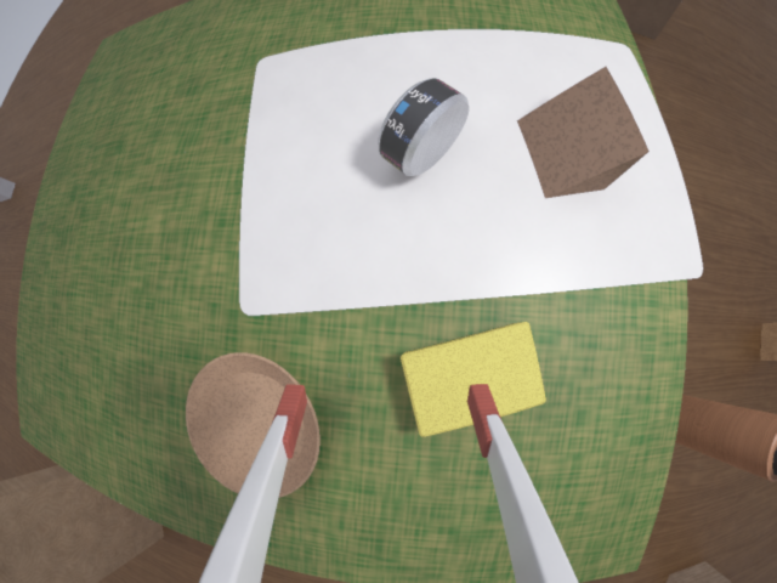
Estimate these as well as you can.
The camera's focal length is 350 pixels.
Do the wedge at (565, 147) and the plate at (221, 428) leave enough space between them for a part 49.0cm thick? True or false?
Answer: False.
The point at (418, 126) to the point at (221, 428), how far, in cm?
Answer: 32.1cm.
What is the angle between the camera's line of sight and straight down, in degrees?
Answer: 8 degrees.
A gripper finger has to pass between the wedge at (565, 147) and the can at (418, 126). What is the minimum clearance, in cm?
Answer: 6.7cm.
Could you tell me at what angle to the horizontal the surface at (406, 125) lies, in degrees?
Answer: 35 degrees.
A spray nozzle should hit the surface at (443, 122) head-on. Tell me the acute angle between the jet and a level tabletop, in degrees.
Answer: 1 degree.
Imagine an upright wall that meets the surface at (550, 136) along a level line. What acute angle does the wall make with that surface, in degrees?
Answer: 39 degrees.
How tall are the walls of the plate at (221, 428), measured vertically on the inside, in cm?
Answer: 1.6cm.
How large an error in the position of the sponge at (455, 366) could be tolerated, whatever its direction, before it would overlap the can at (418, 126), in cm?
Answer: 13.9cm.
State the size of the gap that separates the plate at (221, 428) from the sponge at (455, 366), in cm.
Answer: 8.2cm.
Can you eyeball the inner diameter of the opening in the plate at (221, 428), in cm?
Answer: 13.6cm.
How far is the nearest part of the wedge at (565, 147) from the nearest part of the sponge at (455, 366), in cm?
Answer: 12.0cm.
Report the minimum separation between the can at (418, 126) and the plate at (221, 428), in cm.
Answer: 19.2cm.
